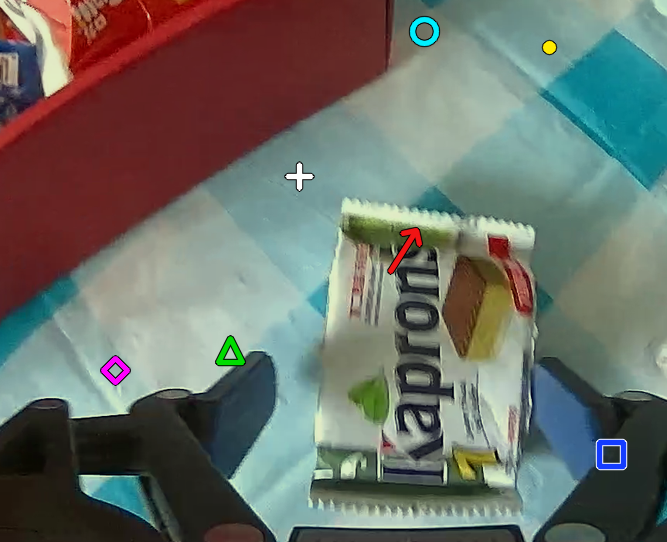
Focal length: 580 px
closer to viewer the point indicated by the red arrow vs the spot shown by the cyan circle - The point indicated by the red arrow.
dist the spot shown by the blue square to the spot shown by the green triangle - 12.4cm.
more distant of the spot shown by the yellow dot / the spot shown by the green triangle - The spot shown by the yellow dot.
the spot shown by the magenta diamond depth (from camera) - 17.7cm.
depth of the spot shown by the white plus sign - 19.2cm.
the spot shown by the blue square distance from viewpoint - 7.7cm.
